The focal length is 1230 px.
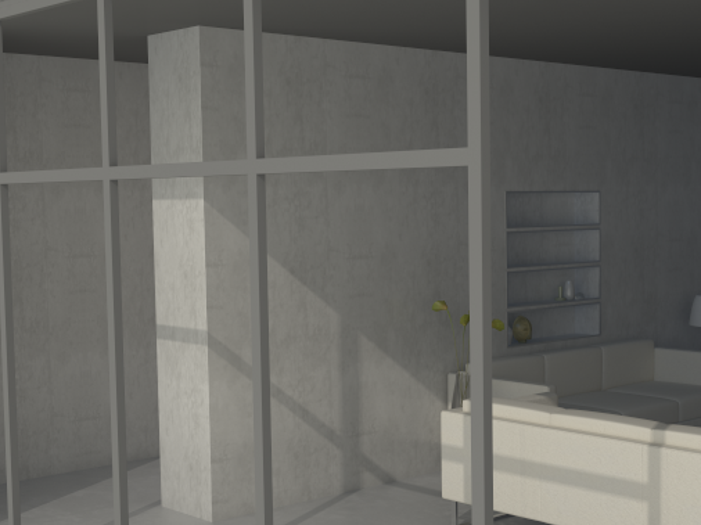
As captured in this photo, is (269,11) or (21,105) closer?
(269,11)

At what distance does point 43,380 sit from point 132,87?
6.16 feet

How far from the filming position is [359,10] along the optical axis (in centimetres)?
569

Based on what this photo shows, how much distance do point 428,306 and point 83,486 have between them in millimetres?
2245

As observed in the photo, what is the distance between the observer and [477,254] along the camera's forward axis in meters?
3.30

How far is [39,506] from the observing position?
22.2ft

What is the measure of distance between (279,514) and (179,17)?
256 cm

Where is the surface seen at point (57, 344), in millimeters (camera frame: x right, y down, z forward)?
(-1753, 493, 7537)

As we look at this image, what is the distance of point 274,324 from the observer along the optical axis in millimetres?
6531

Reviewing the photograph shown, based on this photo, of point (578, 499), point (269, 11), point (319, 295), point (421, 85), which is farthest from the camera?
point (421, 85)

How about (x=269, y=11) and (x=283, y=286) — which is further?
(x=283, y=286)

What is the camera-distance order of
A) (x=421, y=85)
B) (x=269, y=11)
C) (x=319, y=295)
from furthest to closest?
(x=421, y=85), (x=319, y=295), (x=269, y=11)

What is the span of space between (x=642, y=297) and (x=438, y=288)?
2.00 meters

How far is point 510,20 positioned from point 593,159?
7.83 ft

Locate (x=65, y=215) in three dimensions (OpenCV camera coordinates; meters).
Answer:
(-1.70, -0.28, 7.55)

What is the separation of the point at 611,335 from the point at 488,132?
17.5 feet

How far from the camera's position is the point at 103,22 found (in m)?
4.78

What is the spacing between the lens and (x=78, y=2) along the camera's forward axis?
17.9ft

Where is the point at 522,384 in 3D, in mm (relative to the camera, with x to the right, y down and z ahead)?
(969, 685, 6843)

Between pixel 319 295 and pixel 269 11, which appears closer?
pixel 269 11

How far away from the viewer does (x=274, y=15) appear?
5.86 meters

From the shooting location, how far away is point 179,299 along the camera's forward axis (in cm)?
645

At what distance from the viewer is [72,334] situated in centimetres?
760
